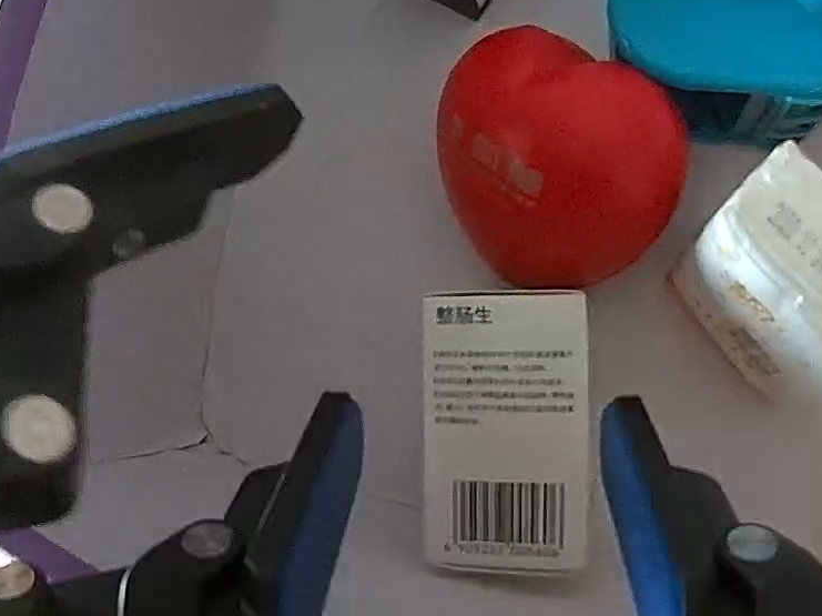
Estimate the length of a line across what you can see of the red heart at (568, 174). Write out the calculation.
True size ≈ 6.4 cm
Edge pixels: (437, 115), (669, 220)
Size in the image = √((669 - 437)² + (220 - 115)²) = 255 px
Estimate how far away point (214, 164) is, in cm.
9.7
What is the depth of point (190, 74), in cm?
19.4
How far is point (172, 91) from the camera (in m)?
0.187
